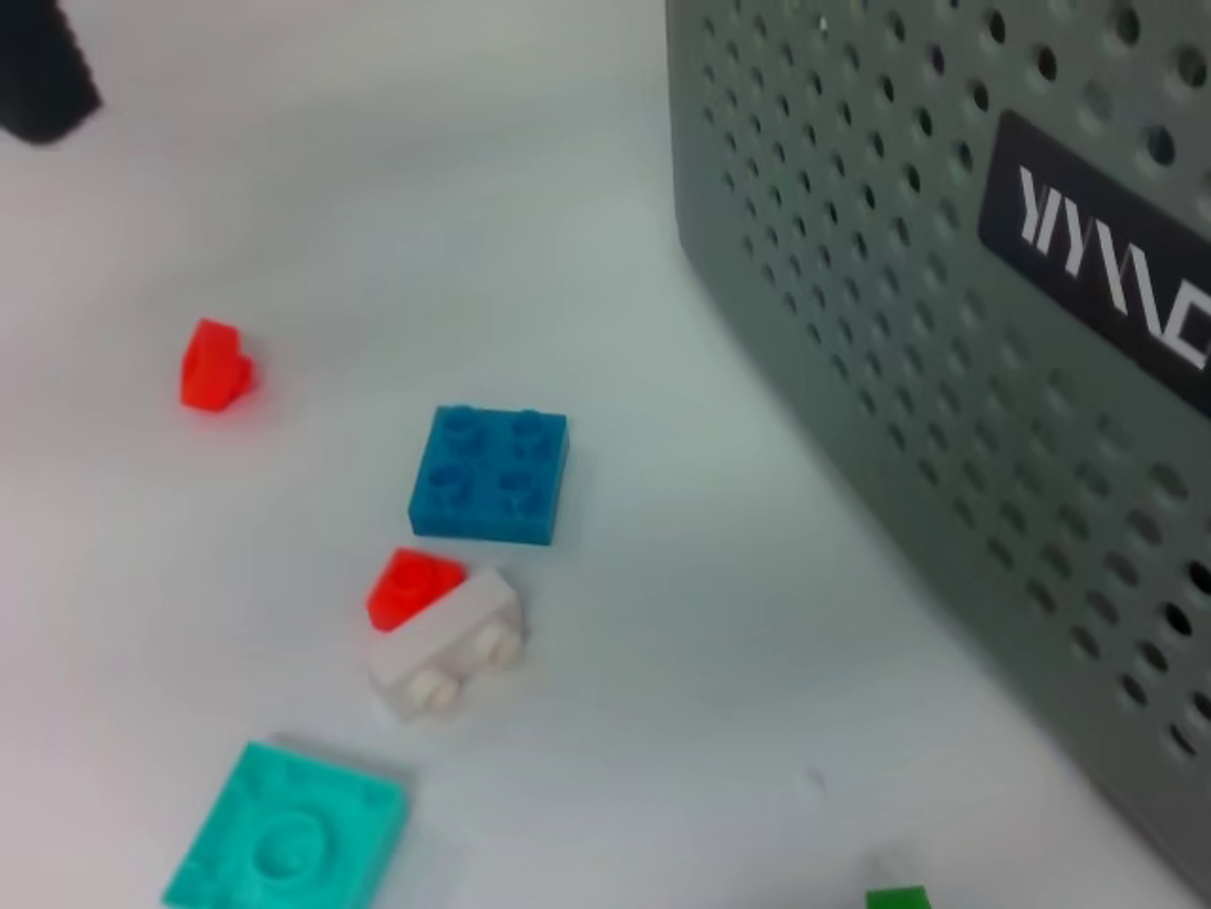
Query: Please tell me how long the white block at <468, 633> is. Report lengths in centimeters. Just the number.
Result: 3.2
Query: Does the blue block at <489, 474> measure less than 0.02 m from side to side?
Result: No
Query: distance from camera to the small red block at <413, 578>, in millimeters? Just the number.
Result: 237
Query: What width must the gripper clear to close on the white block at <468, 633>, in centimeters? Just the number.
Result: 1.6
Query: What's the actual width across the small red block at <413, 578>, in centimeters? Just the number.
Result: 1.8
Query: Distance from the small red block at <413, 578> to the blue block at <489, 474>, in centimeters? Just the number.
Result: 3.1
